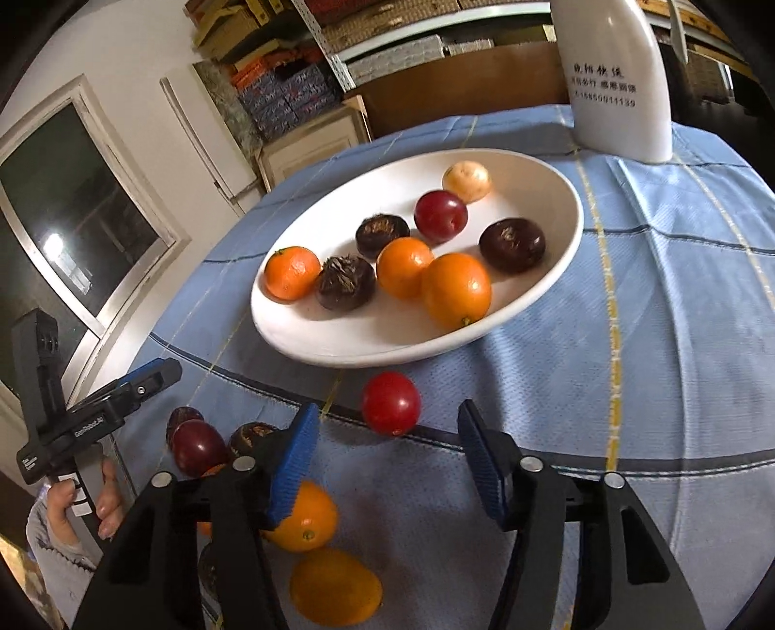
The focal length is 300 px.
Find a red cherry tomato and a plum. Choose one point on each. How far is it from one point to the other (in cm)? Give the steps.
Red cherry tomato: pixel (391, 403), depth ≈ 12.9 cm
Plum: pixel (198, 448), depth ≈ 14.6 cm
Gap across the image ≈ 12.5 cm
Depth gap = 14.6 - 12.9 = 1.7 cm
Straight-line distance = sqrt(gap across the image^2 + depth gap^2) = sqrt(12.5^2 + 1.7^2) = 12.6 cm
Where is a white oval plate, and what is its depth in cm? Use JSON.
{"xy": [547, 281], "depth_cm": 11.9}
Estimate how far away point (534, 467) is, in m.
0.071
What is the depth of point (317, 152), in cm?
112.8
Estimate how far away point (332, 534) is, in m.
0.106
